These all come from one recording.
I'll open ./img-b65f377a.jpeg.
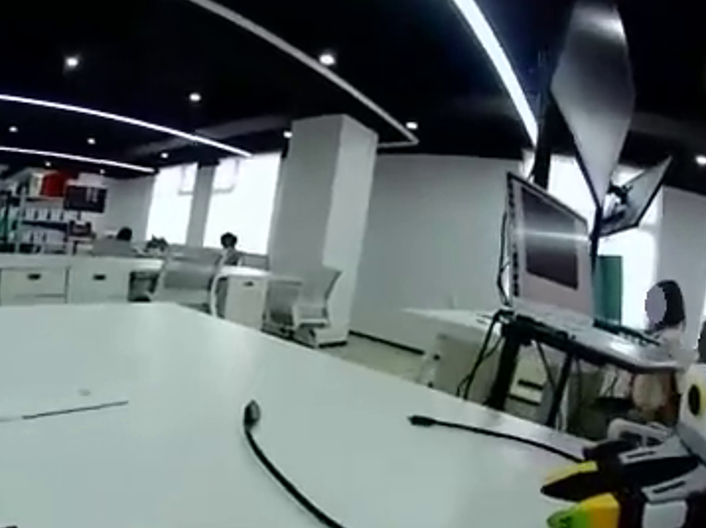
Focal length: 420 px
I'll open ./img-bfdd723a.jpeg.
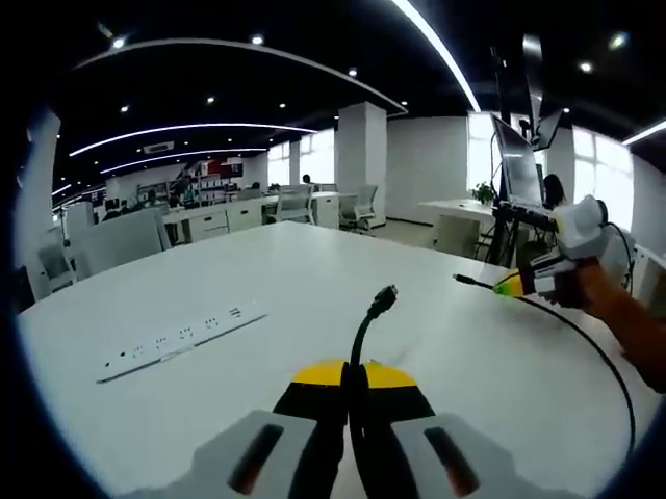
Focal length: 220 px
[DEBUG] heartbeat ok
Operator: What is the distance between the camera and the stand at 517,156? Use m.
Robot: about 0.44 metres
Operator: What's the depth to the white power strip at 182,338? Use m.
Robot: about 0.22 metres
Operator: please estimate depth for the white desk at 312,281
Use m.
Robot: about 0.40 metres
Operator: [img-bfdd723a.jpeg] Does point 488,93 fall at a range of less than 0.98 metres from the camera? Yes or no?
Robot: no
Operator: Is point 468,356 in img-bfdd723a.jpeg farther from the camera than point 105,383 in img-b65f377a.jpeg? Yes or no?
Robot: no
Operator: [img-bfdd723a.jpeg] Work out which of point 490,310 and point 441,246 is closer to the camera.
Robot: point 490,310
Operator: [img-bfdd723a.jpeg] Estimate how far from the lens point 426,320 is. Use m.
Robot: about 0.28 metres
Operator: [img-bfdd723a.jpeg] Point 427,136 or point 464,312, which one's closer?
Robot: point 464,312
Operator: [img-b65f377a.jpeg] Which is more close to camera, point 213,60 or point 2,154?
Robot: point 213,60
